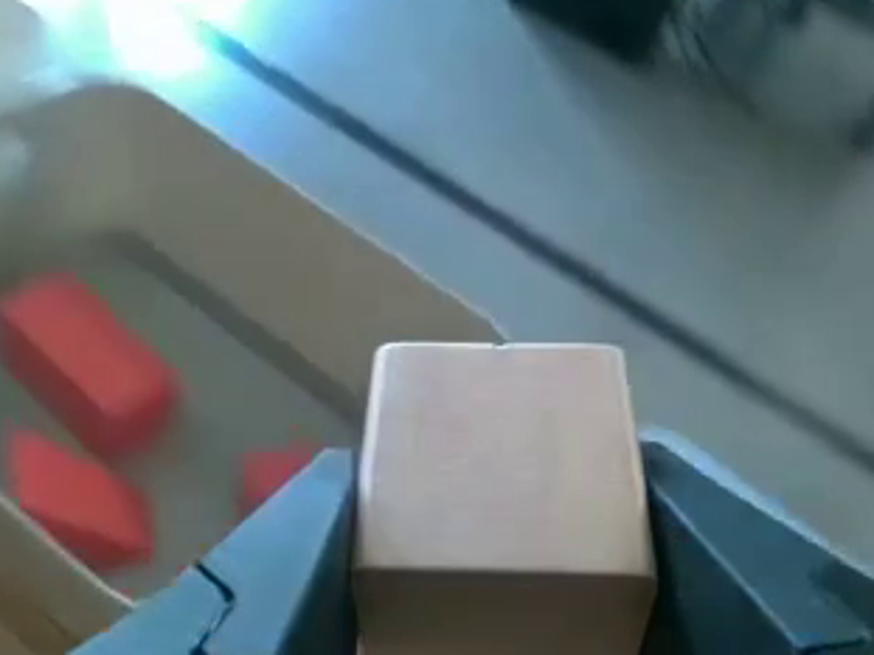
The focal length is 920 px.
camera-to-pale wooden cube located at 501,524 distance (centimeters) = 9.1
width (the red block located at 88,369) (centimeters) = 3.9
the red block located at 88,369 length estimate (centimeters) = 6.9
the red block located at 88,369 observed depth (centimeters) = 30.2
